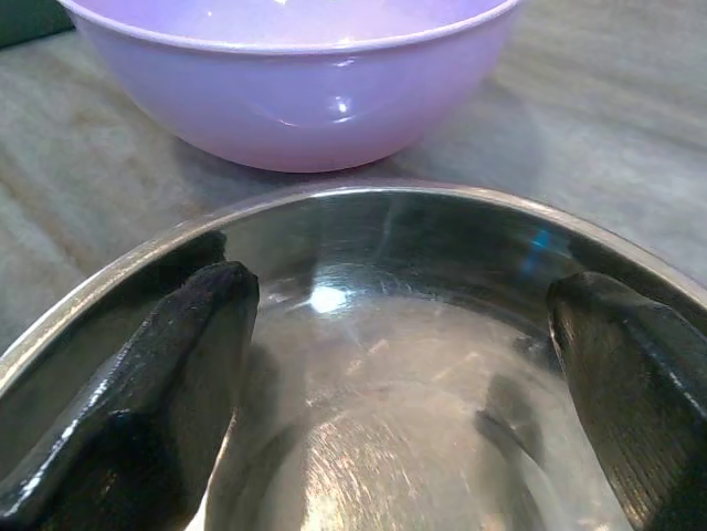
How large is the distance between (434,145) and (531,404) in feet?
0.342

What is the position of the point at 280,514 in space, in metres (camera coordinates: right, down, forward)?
(-0.015, 0.053, 0.092)

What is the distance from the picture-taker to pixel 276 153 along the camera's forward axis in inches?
4.76

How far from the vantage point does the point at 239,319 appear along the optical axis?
0.289 feet

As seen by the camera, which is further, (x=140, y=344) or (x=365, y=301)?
(x=365, y=301)

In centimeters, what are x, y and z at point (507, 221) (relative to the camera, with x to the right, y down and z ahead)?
(3.7, -0.9, 10.7)

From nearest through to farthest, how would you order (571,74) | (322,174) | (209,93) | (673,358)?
(673,358) < (209,93) < (322,174) < (571,74)

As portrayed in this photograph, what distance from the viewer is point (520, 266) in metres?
0.111

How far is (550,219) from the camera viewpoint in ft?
0.340

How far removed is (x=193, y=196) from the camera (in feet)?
0.505

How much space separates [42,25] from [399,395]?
247 mm

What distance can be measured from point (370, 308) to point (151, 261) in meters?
0.054

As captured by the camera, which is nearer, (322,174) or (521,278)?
(521,278)

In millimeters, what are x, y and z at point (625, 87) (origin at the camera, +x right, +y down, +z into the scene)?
(123, -77, 203)

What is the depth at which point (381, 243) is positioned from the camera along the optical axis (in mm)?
117

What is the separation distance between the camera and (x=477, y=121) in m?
0.183

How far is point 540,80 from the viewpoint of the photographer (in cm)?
20.6

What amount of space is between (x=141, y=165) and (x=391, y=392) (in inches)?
4.87

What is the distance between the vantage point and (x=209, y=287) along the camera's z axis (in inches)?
3.14

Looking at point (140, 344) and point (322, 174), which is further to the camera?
point (322, 174)

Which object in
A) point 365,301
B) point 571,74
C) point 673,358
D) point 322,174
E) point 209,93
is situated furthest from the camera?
point 571,74

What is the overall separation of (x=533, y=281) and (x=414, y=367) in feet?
0.119

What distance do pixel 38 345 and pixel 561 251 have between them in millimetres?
111
